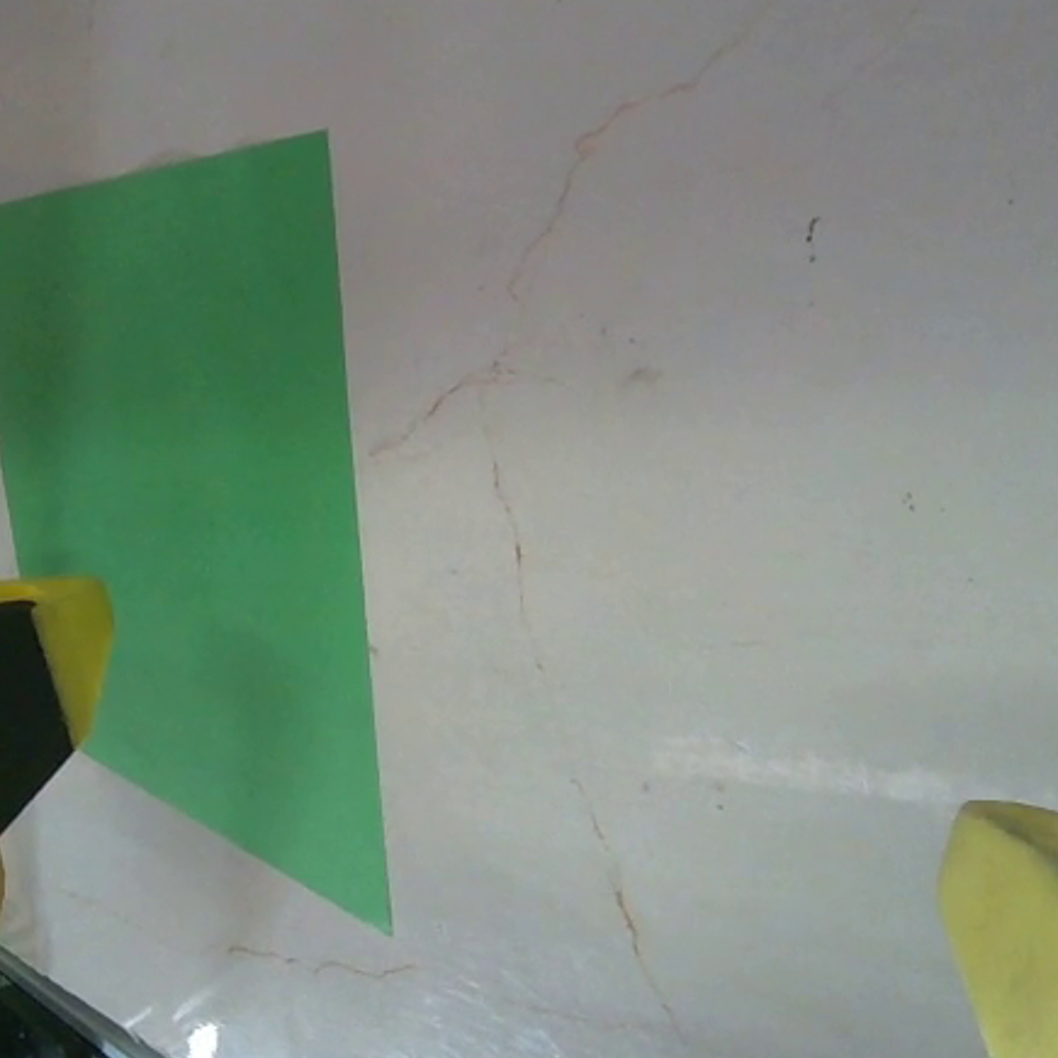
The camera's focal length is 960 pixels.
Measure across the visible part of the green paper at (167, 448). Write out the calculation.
Physical size ~ 19.4 cm
Endpoints: (145, 172), (197, 817)
Apparent size = sqrt((197 - 145)**2 + (817 - 172)**2) = 647 px
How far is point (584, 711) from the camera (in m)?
0.185
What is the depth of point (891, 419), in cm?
13.5
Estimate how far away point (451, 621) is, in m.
0.206
